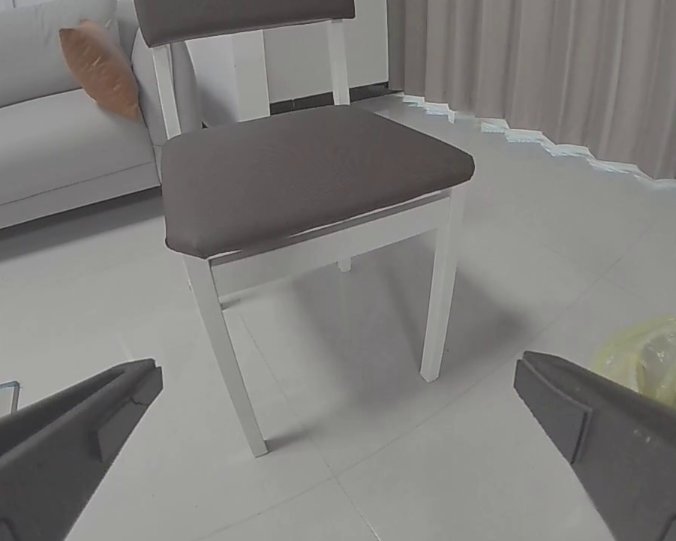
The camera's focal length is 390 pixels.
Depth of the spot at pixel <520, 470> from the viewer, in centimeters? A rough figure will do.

58 centimeters.

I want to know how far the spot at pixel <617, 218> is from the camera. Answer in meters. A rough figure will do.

1.10 meters.

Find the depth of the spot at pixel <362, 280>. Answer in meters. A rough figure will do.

0.97 meters.

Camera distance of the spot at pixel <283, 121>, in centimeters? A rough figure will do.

62 centimeters.

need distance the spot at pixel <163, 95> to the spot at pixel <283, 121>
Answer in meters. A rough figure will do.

0.22 meters.

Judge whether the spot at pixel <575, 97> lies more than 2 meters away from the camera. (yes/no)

No.

